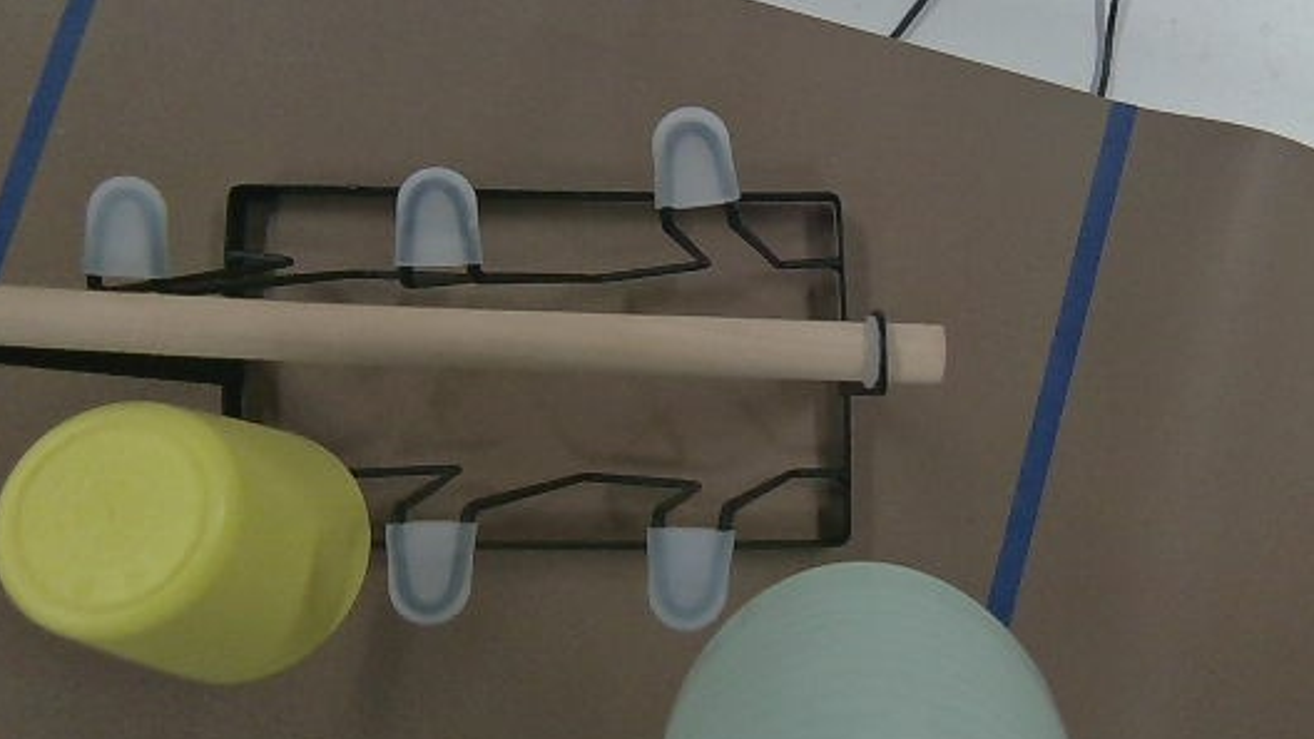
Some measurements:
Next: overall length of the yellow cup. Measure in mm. Physically, the yellow cup is about 94mm in length.
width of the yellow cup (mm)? The width across the yellow cup works out to 59mm.
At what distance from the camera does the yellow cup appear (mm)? Looking through the camera, the yellow cup is about 263mm away.
